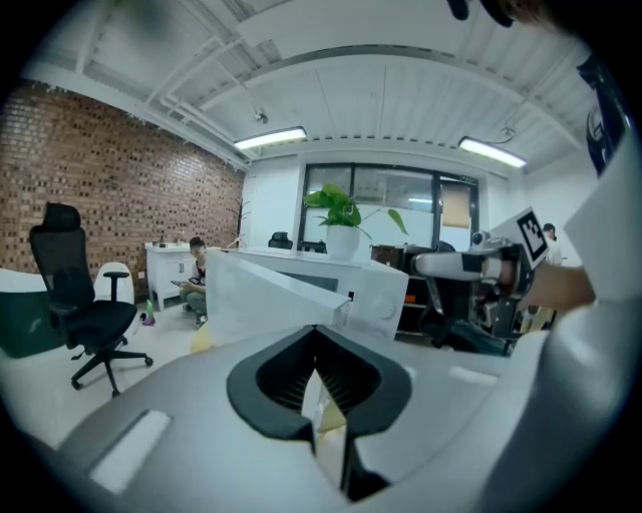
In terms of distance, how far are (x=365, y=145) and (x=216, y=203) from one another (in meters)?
2.987

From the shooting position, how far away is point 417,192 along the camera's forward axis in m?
2.546

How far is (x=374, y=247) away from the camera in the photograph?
1572mm

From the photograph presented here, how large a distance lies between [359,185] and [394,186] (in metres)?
0.696

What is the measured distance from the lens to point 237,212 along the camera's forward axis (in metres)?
3.092

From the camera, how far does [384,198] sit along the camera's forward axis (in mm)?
2716

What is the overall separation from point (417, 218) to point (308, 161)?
8.199 ft

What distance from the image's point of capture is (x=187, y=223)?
2.009 m

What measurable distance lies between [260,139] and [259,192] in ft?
4.152

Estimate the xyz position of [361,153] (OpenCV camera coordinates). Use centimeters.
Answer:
(79.2, -190.2, 247.6)

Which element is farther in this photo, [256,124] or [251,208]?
[251,208]

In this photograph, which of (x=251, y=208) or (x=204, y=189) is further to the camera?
(x=251, y=208)

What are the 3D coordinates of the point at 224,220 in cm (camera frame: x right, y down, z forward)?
(-195.1, -70.2, 277.9)

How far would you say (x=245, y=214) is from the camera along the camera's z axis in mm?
3123

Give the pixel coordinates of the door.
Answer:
[262, 298]

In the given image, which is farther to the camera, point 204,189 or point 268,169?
point 268,169

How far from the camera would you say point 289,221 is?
113.32 inches

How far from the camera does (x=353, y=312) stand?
309mm
